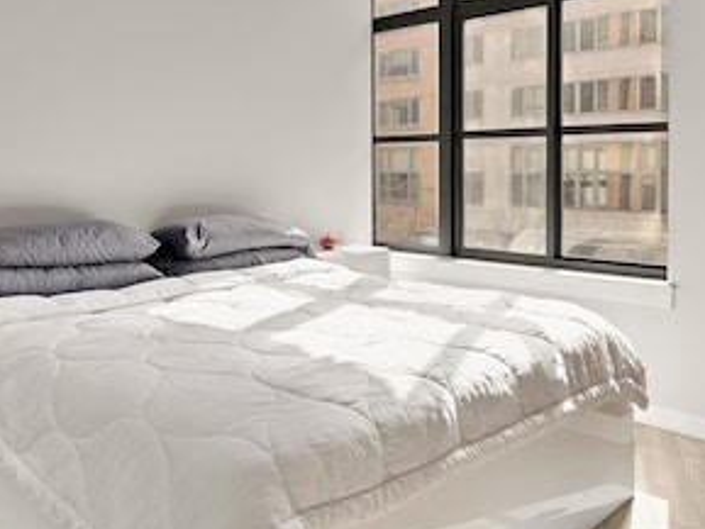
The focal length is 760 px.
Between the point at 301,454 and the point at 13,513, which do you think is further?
the point at 13,513

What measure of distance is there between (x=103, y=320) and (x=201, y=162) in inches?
57.0

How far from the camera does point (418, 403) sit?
5.42 ft

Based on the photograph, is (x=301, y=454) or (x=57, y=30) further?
(x=57, y=30)

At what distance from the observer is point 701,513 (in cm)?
255

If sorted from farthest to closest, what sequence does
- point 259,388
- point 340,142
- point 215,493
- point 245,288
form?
point 340,142
point 245,288
point 259,388
point 215,493

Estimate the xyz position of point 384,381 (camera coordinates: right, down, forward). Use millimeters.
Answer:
(63, 249, 1707)

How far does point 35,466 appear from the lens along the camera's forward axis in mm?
1695

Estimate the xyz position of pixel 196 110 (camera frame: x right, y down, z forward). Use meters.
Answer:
(-0.74, -0.73, 3.47)

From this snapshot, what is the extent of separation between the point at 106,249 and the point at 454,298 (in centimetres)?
128

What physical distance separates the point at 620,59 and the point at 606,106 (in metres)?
0.22

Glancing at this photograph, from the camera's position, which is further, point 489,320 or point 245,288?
point 245,288

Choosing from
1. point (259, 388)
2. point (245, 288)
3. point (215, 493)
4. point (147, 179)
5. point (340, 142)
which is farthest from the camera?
point (340, 142)

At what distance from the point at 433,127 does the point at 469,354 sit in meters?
2.50

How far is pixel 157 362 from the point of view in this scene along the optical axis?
1.82m

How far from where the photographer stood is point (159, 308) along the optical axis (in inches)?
95.7

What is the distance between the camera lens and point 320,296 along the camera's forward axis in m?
2.62

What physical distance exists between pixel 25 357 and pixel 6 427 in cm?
18

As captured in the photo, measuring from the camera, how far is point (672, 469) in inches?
114

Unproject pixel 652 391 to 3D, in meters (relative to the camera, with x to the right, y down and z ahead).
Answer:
(1.26, 0.52, 3.42)

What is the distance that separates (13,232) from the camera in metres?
2.60

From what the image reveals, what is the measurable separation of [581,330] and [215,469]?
129 centimetres

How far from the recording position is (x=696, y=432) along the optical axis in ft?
10.7
